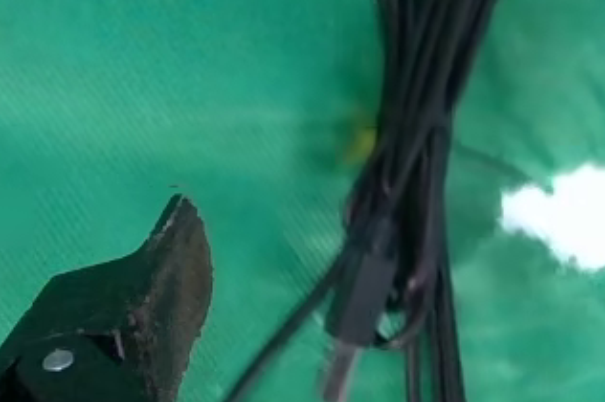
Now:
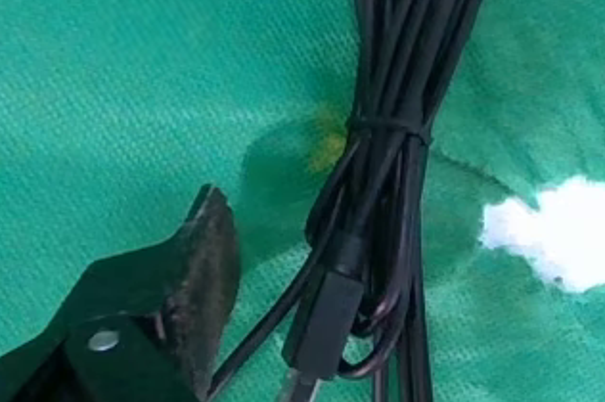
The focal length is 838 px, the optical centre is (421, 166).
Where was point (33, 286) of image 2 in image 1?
hidden
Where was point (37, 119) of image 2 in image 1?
[100, 119]
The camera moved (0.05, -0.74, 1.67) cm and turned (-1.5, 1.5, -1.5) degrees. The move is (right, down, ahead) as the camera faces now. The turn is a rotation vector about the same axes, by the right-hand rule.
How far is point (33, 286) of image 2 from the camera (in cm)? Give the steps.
Same point in image 1: hidden, so can't triangulate
Depth: about 15.5 cm
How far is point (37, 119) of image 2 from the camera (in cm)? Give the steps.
Same point in image 1: (100, 119)
Lens distortion: small
Corrected for the turn = (100, 119) rotated by (1.5, -1.5, 1.5) degrees = (76, 88)
Shift in x = 76 - 37 = 39 px
Pixels from centre = 76 - 421 = -345 px
Depth = (focal length * move right - pixels from centre * move ahead) / shift = (838 * 0.05 - (-345) * 1.67) / 39 = (41.9 - (-576.15)) / 39 = 618.05 / 39 = 15.8 cm
